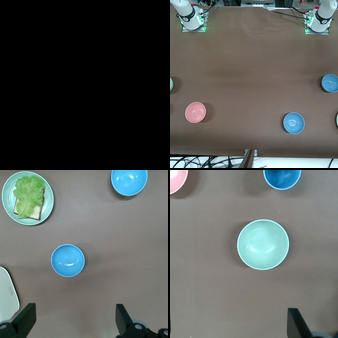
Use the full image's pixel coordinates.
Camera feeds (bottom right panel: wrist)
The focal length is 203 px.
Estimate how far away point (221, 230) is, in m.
0.57
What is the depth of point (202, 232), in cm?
57.2
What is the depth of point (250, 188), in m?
0.55
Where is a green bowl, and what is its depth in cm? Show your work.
Location: (263, 243)
Edge pixels: (237, 244), (289, 244)
Apparent size = 289 − 237 = 52 px
Real size ≈ 13.9 cm
Distance = focal length × real size / apparent size = 203 × 13.9 / 52 = 54.3 cm
